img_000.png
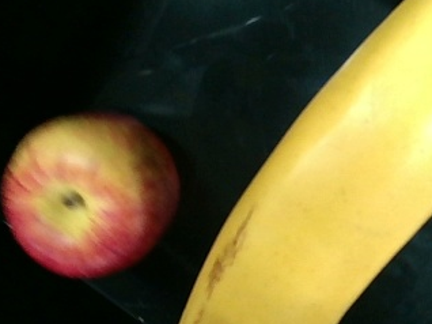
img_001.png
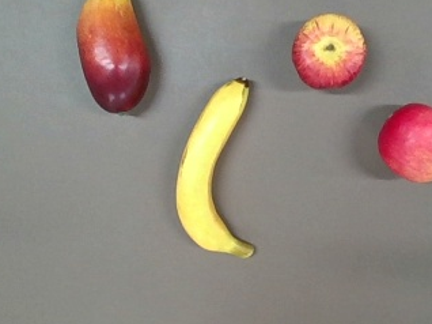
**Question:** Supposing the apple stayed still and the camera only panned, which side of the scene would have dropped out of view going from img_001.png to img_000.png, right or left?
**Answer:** left

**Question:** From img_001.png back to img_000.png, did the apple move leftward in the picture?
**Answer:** yes

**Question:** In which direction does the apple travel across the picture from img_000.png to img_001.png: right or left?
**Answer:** right

